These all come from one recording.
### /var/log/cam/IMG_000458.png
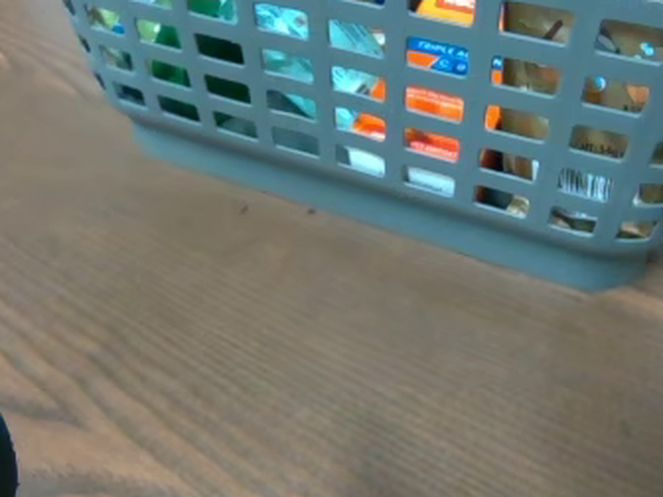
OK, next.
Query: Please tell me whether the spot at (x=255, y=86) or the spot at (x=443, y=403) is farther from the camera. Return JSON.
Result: {"estimate": "spot at (x=255, y=86)"}
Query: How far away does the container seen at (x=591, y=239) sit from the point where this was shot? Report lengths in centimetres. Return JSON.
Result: {"estimate_cm": 29.2}
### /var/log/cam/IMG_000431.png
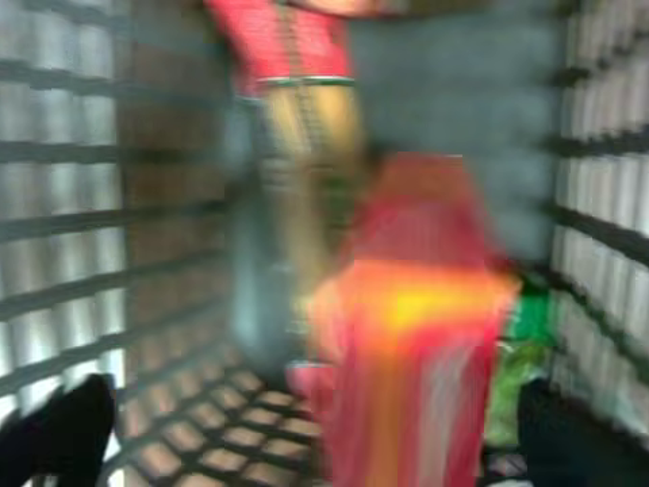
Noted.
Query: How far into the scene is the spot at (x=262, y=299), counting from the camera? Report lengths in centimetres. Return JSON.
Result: {"estimate_cm": 34.9}
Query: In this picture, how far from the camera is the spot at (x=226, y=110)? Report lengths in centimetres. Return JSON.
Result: {"estimate_cm": 33.0}
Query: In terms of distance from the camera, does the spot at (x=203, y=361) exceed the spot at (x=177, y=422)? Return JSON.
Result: {"estimate": true}
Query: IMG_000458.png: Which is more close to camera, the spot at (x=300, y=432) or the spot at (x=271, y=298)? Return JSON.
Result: {"estimate": "spot at (x=300, y=432)"}
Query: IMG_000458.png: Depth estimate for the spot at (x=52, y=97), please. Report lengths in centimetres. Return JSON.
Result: {"estimate_cm": 46.6}
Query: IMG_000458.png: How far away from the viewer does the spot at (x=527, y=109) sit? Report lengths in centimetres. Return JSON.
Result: {"estimate_cm": 25.9}
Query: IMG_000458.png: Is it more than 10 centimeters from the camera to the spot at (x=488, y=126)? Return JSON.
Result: {"estimate": true}
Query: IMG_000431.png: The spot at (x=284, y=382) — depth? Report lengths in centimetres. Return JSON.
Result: {"estimate_cm": 33.3}
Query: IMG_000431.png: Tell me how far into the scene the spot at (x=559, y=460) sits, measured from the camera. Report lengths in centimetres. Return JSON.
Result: {"estimate_cm": 7.8}
